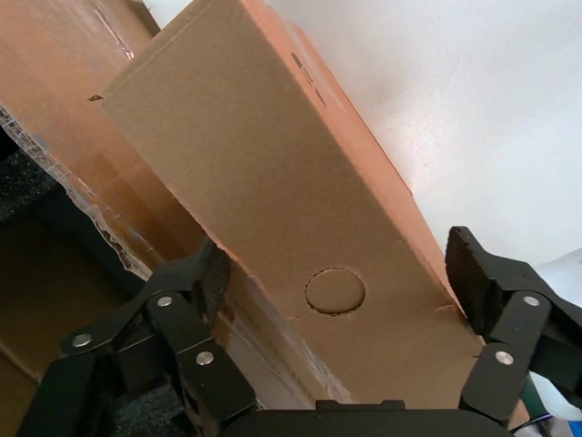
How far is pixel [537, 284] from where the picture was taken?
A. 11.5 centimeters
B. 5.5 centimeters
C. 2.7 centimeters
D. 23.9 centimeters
A

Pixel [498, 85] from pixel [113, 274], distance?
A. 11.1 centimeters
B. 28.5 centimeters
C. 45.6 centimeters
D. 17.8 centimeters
C

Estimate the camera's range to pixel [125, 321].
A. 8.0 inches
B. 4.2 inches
B

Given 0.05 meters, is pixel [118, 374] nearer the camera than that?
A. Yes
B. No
B

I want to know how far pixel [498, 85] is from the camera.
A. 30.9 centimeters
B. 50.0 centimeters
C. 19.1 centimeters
A

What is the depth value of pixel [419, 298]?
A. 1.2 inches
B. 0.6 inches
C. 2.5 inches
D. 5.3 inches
D

